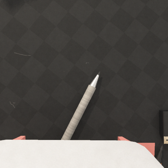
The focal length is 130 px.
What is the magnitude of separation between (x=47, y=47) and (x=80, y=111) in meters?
0.083

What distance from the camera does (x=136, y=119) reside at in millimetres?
158

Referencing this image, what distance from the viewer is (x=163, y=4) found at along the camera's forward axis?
167 millimetres

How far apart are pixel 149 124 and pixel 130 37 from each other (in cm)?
10.7

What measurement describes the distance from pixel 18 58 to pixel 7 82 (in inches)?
1.17

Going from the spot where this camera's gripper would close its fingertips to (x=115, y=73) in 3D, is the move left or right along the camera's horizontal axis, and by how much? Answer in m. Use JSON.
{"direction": "right", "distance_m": 0.050}

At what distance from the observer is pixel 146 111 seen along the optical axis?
15.9 centimetres

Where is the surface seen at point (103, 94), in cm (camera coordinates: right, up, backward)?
(2.2, -1.2, -15.7)

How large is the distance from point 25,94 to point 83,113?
0.069 m

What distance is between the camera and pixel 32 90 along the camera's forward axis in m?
0.152

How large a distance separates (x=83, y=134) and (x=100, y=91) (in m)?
0.053

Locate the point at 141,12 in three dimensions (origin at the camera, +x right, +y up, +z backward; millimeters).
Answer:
(71, 87, -164)

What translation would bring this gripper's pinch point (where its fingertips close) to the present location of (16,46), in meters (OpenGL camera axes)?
(-0.065, 0.100, -0.013)

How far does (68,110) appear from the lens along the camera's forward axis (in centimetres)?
15.4

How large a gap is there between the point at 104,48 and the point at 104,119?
85mm

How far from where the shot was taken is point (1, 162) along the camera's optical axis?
0.211 feet

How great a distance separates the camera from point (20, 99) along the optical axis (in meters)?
0.151

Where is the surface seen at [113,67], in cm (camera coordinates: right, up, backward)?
(3.5, 2.0, -15.9)

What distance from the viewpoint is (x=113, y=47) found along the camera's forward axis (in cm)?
16.0

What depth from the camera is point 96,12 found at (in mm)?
161
